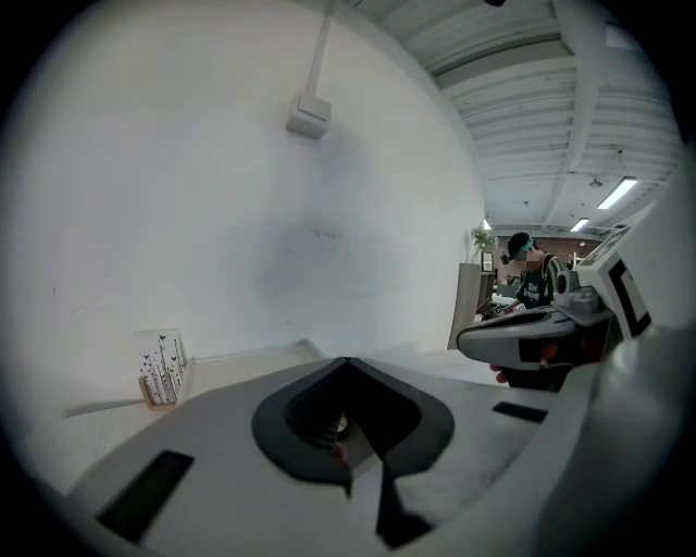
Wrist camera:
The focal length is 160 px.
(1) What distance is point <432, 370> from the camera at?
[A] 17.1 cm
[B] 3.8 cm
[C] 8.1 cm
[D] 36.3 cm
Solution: [D]
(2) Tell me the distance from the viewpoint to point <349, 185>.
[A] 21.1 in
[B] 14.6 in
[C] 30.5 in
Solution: [B]
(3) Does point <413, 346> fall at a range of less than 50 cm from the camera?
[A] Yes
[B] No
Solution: [B]
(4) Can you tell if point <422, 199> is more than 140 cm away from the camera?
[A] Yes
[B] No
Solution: [B]
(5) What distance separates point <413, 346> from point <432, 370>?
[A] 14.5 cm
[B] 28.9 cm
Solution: [B]
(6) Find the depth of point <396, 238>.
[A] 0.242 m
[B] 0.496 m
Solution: [B]
